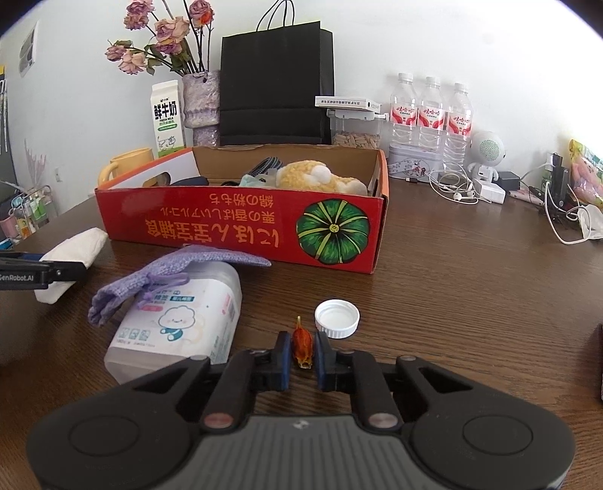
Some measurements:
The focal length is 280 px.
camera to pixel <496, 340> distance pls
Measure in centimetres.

17.0

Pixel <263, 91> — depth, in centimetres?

51.7

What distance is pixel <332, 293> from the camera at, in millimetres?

221

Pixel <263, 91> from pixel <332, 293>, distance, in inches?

20.4

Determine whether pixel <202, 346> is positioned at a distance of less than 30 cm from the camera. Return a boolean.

True

